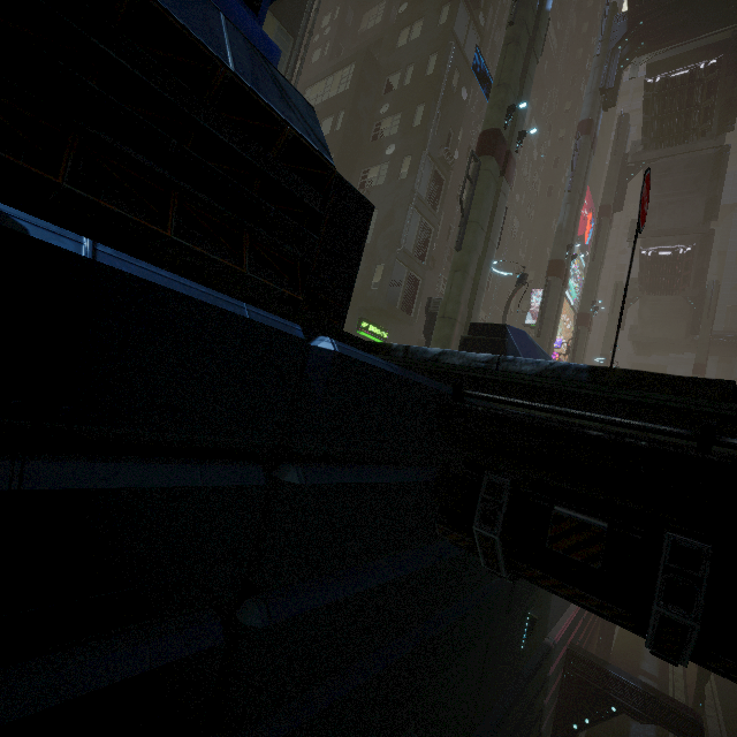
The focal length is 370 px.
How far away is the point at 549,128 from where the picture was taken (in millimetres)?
36406

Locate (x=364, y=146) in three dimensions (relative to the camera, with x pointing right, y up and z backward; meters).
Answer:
(-0.24, 12.98, -21.58)

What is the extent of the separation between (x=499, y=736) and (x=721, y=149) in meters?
38.4

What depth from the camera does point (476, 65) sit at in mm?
14031

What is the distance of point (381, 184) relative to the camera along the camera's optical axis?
65.4ft

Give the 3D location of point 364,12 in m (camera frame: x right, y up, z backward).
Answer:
(-0.30, 26.70, -27.61)

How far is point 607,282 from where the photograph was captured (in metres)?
67.8

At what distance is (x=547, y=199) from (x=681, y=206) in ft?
34.4

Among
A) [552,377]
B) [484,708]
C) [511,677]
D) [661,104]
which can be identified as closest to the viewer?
[552,377]

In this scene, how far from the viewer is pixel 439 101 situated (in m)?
18.8

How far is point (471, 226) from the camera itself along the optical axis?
13.0m

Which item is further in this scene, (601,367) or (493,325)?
(493,325)

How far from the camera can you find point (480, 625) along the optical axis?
5707mm

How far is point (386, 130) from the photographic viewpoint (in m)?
20.9

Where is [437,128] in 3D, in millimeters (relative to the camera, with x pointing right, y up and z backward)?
(3658, 12817, -19672)

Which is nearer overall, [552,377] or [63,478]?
[63,478]

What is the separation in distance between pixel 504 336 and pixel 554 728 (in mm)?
14000

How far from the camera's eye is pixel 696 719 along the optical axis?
10703 mm

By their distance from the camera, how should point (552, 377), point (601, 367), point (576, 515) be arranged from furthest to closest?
point (576, 515) > point (552, 377) > point (601, 367)

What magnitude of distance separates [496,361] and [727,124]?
3685 centimetres

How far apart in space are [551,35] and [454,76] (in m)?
21.0

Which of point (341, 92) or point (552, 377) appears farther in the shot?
point (341, 92)

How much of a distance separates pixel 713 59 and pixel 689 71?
1.59 meters
